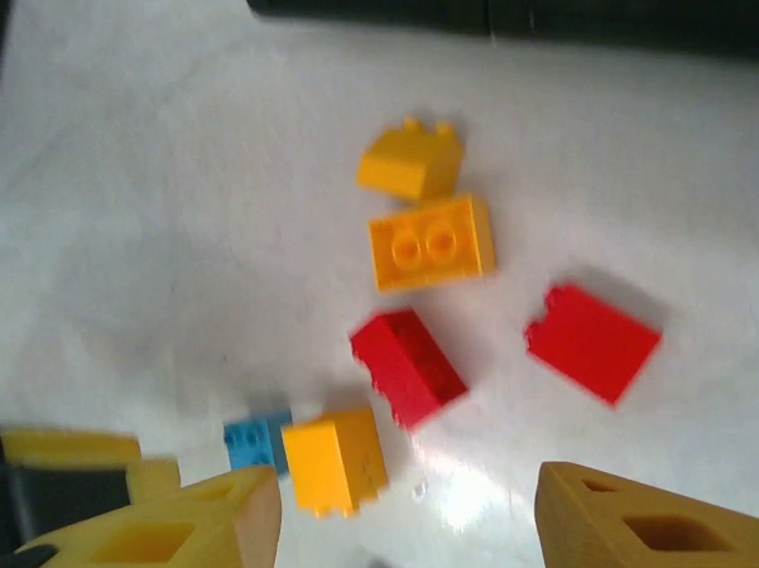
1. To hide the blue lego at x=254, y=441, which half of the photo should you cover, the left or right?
left
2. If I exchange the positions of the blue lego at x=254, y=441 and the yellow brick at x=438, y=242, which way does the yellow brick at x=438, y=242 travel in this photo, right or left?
left
